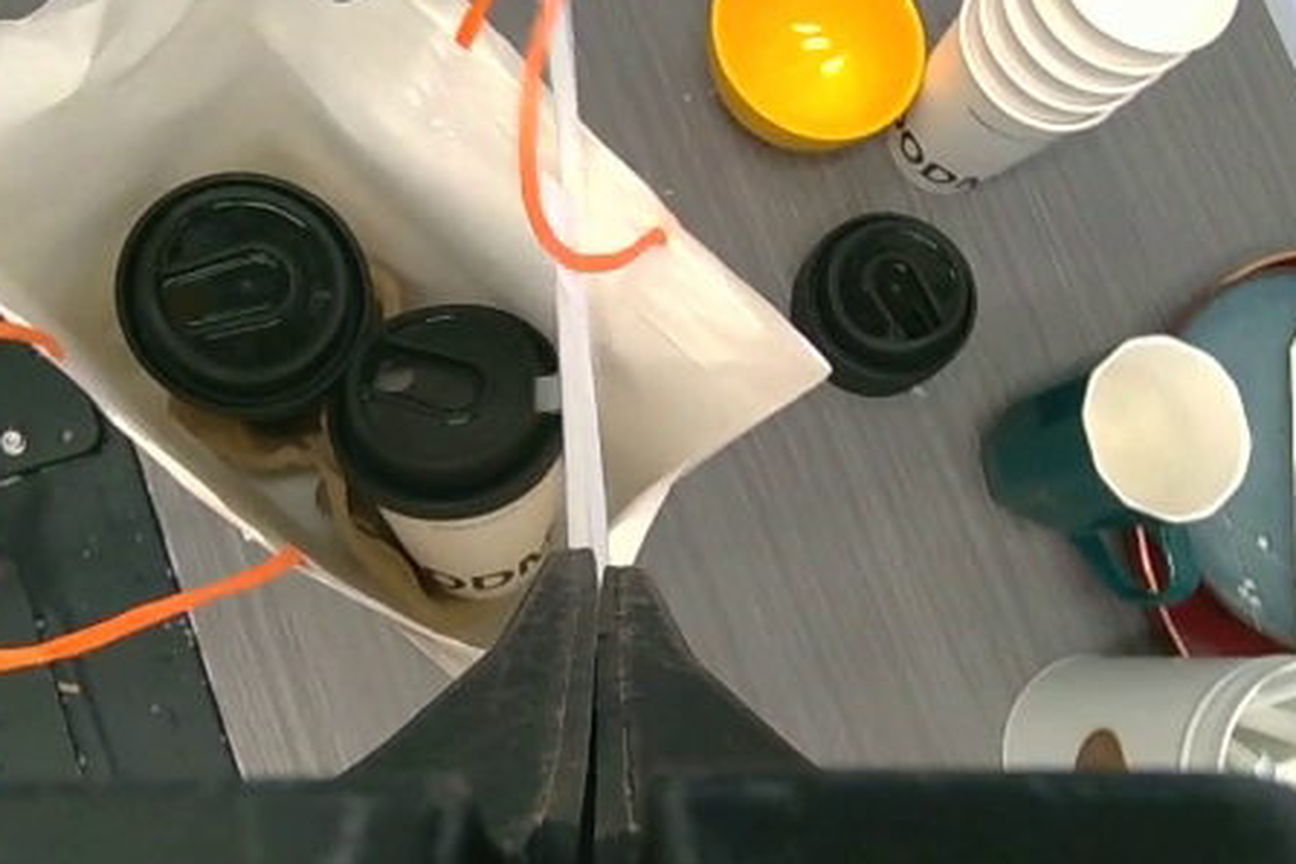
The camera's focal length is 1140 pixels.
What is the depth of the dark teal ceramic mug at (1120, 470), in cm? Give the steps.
Physical size ≈ 10.4 cm
Opposite edges: (1070, 536), (1209, 358)
Apparent size = sqrt((1209 - 1070)^2 + (536 - 358)^2) = 226 px
Depth = focal length * physical size / apparent size = 1140 * 10.4 / 226 = 52.5 cm
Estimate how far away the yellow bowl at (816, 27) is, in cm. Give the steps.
Physical size ≈ 10.7 cm
Opposite edges: (711, 40), (923, 40)
Apparent size = 923 - 711 = 212 px
Depth = focal length * physical size / apparent size = 1140 * 10.7 / 212 = 57.5 cm
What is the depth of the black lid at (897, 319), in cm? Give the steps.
Physical size ≈ 8.6 cm
Opposite edges: (838, 227), (932, 373)
Apparent size = sqrt((932 - 838)^2 + (373 - 227)^2) = 174 px
Depth = focal length * physical size / apparent size = 1140 * 8.6 / 174 = 56.3 cm
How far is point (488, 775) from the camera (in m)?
0.08
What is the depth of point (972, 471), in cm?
59.9
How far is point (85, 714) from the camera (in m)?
0.49
